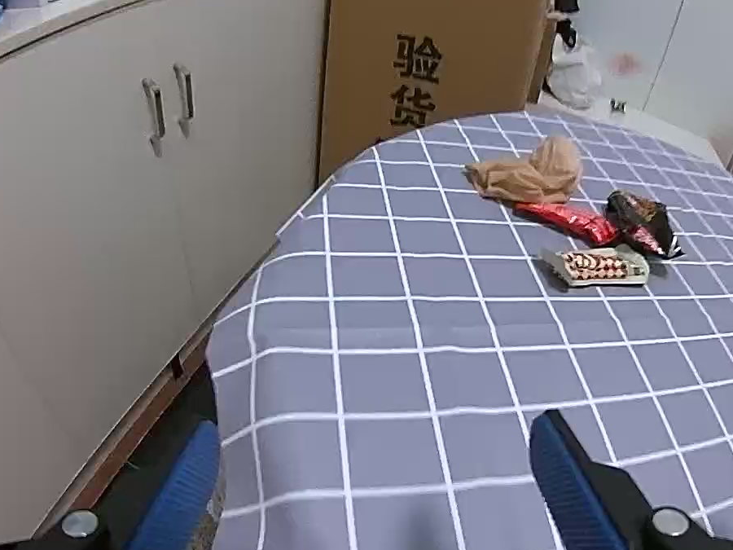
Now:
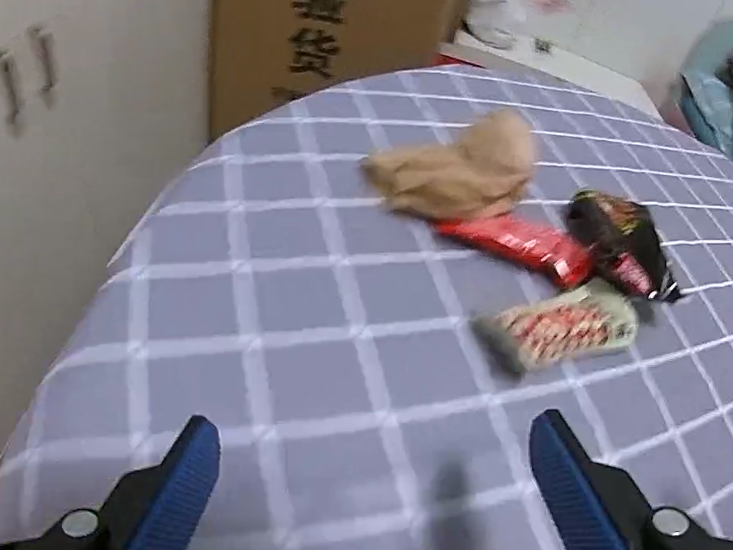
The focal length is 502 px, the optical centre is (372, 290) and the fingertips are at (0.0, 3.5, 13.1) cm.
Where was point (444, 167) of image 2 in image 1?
[518, 168]
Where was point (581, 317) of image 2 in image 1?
[607, 258]
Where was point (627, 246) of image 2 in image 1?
[647, 227]
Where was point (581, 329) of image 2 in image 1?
[607, 265]
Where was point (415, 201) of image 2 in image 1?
[501, 190]
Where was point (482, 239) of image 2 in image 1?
[544, 213]
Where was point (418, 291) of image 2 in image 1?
[505, 239]
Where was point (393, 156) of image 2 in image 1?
[486, 163]
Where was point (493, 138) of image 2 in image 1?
[551, 154]
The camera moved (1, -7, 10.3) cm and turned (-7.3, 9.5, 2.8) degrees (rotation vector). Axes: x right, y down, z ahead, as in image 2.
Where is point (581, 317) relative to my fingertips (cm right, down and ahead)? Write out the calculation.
Match in image 1: (607, 258)
Lens distortion: large, but it mostly cancels out here
Corrected for the turn = (607, 258) rotated by (7.3, -9.5, -2.8) degrees = (512, 188)
Parallax in y = 188 - 317 = -129 px
Pixels from centre = 188 - 290 = -102 px
Depth = (focal length * move down - pixels from centre * move ahead) / parallax = (502 * (-7) - (-102) * 10.3) / (-129) = (-3514 - (-1050.6)) / (-129) = -2463.4 / (-129) = 19.1 cm
Right of the camera ≈ 8.5 cm
Down from the camera ≈ 1.1 cm
Offset = (right, down, depth) - fingertips = (8.5, 1.1, 19.1) - (0.0, 3.5, 13.1) = (8.5, -2.4, 6.0) cm
If I closed now, would that point be between the fingertips? no
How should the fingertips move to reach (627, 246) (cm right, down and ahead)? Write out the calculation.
Match in image 1: (647, 227)
Lens distortion: too large to triangulate
Depth ≈ 21.1 cm
Right of the camera ≈ 11.9 cm
Down from the camera ≈ -2.0 cm
Offset = (right, down, depth) - fingertips = (11.9, -2.0, 21.1) - (0.0, 3.5, 13.1) = (11.9, -5.5, 8.0) cm
If I closed now, would that point be between the fingertips? no
